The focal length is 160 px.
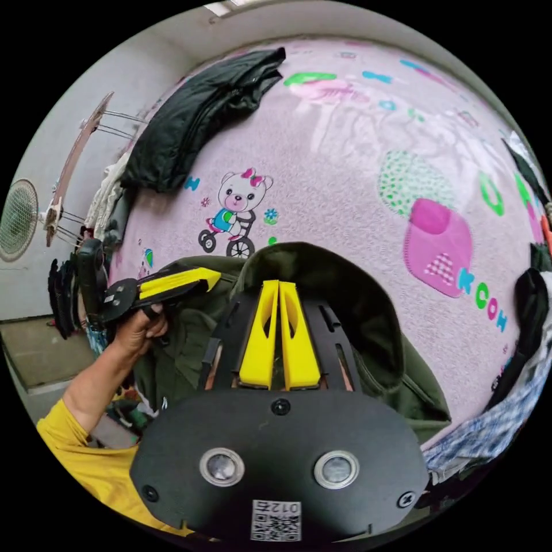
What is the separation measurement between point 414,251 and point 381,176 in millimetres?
105

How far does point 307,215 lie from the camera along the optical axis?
0.19 metres

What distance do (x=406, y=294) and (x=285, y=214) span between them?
0.18m

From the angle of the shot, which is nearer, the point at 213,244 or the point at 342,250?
the point at 342,250

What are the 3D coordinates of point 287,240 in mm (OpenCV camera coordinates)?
(12, -53, 201)

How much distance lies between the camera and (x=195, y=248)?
254 millimetres

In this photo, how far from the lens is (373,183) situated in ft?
0.53

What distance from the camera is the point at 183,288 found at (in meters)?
0.17

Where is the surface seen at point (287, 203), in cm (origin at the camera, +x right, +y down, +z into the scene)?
(1.2, -10.4, 20.1)

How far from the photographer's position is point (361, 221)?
0.558 ft

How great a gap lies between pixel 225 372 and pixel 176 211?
1.116 feet

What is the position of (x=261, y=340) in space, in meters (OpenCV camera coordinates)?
(-0.008, 0.028, 0.074)

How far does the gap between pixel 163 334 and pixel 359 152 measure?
395mm

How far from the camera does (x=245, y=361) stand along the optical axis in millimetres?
63

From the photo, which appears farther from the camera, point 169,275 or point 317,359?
point 169,275

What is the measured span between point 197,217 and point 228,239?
0.09 meters

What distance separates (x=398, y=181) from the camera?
150mm

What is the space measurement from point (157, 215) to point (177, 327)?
0.28 meters

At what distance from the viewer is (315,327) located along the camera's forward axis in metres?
0.08

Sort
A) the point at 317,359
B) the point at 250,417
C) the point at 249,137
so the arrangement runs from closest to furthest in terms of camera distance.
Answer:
the point at 250,417 → the point at 317,359 → the point at 249,137

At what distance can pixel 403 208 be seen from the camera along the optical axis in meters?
0.15

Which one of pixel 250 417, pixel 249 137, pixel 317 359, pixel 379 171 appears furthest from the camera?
pixel 249 137

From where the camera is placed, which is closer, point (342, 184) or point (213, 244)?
point (342, 184)
